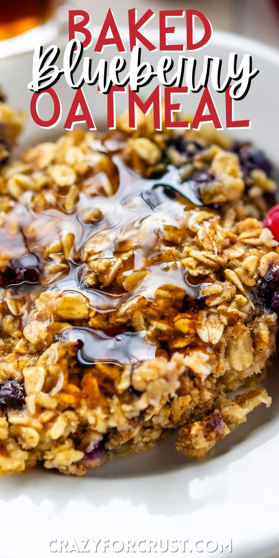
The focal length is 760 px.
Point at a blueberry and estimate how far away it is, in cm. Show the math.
Pixel: (185, 146)
Edge pixels: (171, 141), (199, 150)
Apparent size = √((199 - 171)² + (150 - 141)²) = 29 px
Physical size ≈ 1.1 cm
Depth = focal length × physical size / apparent size = 760 × 1.1 / 29 = 28.8 cm
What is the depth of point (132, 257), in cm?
23.9
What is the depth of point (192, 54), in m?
0.303
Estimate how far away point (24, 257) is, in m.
0.248
